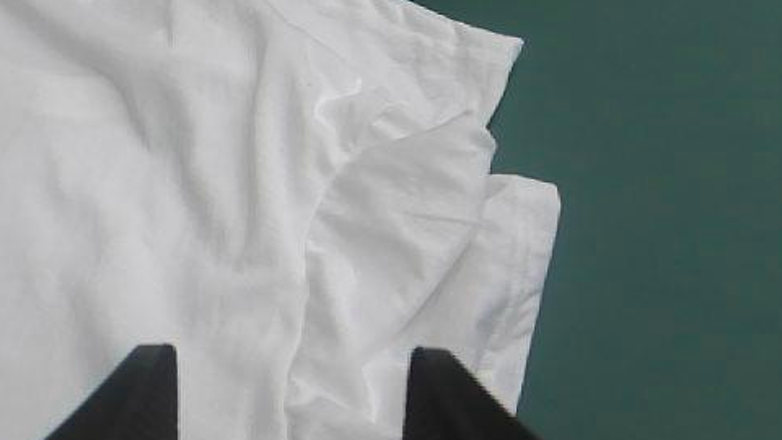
Question: Give me the side offset to the folded-in sleeve at <430, 230>, measured from the fingertips. Tell me briefly.
Answer: From here, 0.060 meters right.

Question: what's the forward distance to the folded-in sleeve at <430, 230> from the fingertips along the tool axis
Answer in a sentence.
Answer: I'd say 0.205 meters.

